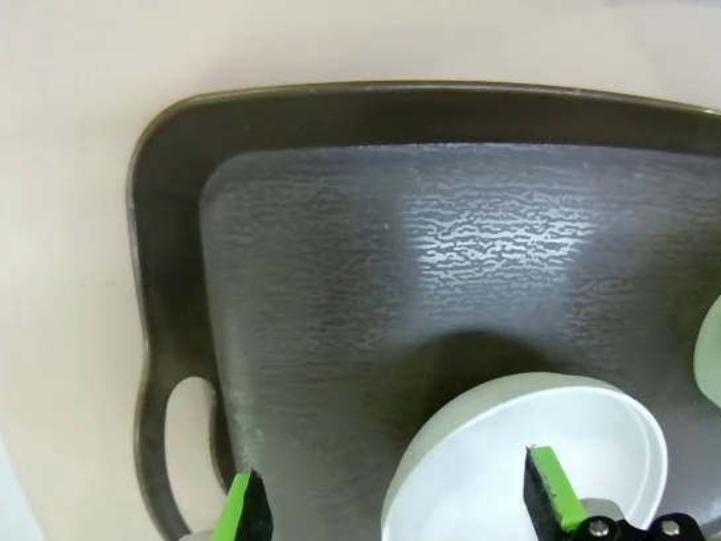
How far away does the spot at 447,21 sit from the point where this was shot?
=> 16.5 cm
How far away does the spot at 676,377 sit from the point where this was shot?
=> 21.4 cm
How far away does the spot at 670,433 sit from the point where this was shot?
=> 22.2 cm
